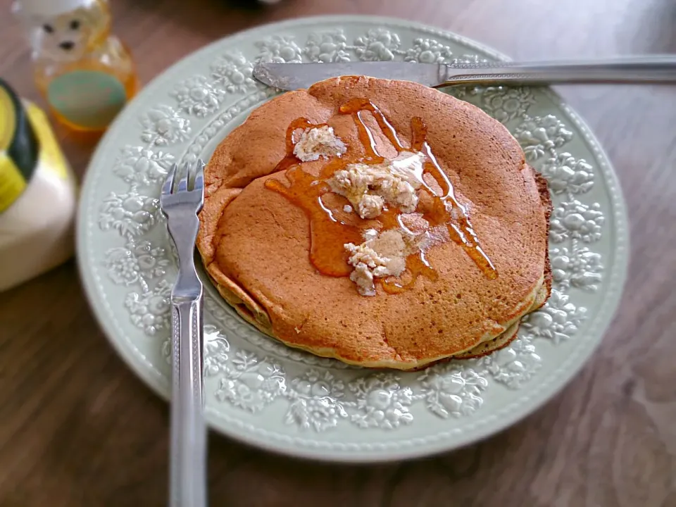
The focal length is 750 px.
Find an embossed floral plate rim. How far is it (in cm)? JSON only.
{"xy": [334, 442], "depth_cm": 33.7}
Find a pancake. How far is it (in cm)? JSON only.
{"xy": [431, 287], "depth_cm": 37.2}
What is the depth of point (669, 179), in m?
0.45
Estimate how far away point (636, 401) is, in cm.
38.2
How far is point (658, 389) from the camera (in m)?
0.39
